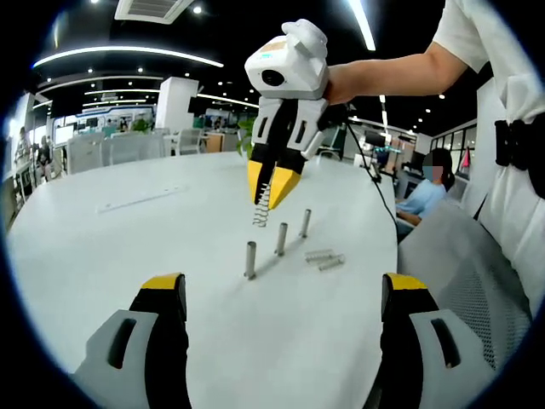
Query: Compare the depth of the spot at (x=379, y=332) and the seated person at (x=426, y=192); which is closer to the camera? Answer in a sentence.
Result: Between the spot at (x=379, y=332) and the seated person at (x=426, y=192), the lens is nearest to the spot at (x=379, y=332).
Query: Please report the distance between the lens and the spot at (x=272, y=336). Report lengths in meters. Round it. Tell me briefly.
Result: The depth of the spot at (x=272, y=336) is 0.15 meters.
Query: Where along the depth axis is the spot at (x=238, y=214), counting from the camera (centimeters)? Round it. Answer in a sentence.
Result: In this image, the depth of the spot at (x=238, y=214) is roughly 41 centimeters.
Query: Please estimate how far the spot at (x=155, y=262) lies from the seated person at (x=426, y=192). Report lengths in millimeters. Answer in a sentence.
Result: The 3D distance between the spot at (x=155, y=262) and the seated person at (x=426, y=192) comes to 1376 millimeters.
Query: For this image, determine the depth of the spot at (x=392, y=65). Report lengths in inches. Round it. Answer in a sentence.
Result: Looking through the camera, the spot at (x=392, y=65) is about 6 inches away.
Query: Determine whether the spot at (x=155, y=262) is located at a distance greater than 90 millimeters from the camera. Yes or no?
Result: Yes.
